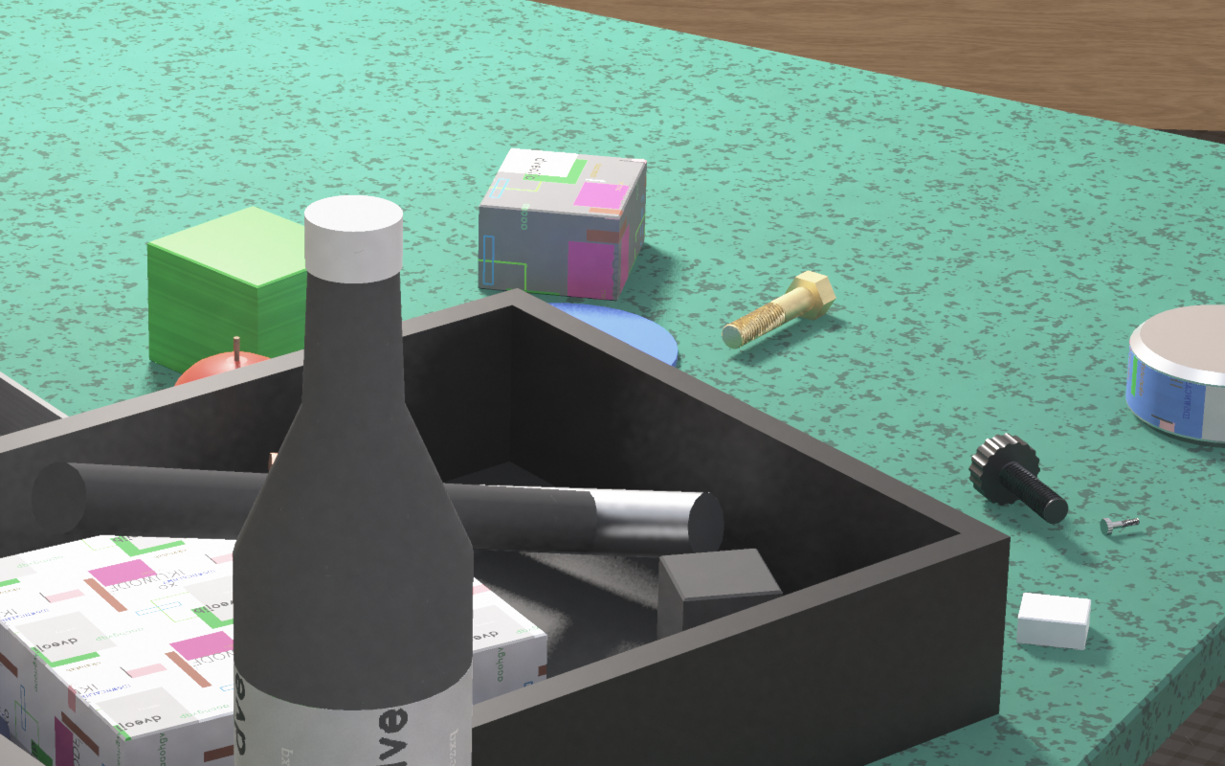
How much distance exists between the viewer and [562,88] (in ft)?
7.836

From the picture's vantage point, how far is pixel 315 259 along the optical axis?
1404 millimetres

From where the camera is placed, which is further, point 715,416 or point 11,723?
point 715,416

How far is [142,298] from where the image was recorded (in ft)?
6.954

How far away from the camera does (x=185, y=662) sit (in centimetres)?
165.7

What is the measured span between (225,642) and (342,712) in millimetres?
244

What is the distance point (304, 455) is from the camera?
142.5 centimetres

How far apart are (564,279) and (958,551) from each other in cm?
44.8

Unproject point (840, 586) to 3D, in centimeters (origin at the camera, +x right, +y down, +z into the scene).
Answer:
(8.4, 7.5, 169.3)

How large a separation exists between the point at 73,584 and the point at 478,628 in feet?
0.504

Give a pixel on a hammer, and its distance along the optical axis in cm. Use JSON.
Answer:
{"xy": [478, 507], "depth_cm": 176.1}

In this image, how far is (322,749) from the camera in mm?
1441

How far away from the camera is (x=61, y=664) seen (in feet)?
5.424

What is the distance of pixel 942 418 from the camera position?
6.617ft

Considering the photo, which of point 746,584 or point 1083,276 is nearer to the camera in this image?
point 746,584

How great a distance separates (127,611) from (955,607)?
1.011 ft

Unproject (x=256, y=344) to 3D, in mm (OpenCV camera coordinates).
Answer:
(-154, -17, 1998)

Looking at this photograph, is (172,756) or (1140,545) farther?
(1140,545)
